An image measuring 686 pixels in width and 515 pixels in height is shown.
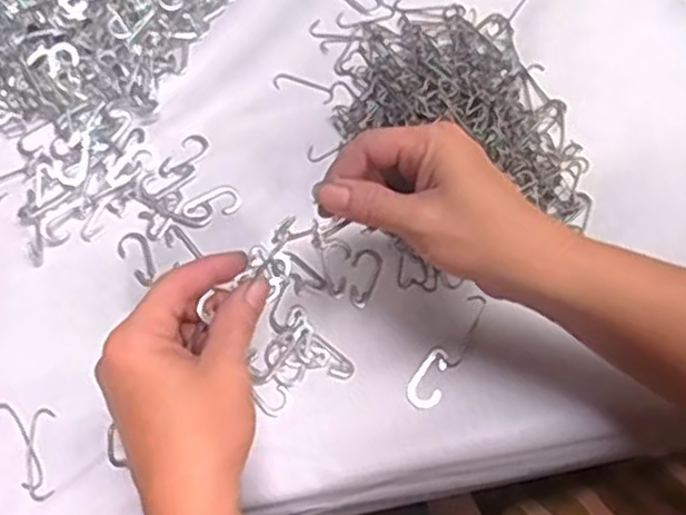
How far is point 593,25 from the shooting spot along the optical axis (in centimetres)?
52.5

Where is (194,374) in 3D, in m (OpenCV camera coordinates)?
(-0.065, 0.051, 0.336)

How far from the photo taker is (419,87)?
1.621ft

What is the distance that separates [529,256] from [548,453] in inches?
5.47

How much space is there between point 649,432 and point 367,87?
0.273 meters

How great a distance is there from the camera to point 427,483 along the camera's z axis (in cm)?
43.3

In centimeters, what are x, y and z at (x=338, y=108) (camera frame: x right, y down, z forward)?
(-0.3, -9.8, 50.9)

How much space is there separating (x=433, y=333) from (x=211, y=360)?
15.3 cm

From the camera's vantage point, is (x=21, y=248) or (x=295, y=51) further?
(x=295, y=51)

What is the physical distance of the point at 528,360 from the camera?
44.2cm

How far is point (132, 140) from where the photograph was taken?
0.506 m

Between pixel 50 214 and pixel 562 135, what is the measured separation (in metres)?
0.327

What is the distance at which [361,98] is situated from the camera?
0.509m

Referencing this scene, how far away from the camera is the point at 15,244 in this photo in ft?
1.580

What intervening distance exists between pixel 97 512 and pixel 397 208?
242mm

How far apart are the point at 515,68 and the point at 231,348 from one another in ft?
0.927

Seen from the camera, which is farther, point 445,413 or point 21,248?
point 21,248

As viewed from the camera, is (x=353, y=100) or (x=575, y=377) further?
(x=353, y=100)

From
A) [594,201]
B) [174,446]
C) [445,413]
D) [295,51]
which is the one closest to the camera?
[174,446]

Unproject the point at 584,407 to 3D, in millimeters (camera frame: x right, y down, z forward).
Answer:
(135, 84, 430)

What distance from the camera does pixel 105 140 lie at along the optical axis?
1.651 feet

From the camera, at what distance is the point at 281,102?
51.7 centimetres

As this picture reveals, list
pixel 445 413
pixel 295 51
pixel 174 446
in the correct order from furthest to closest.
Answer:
1. pixel 295 51
2. pixel 445 413
3. pixel 174 446
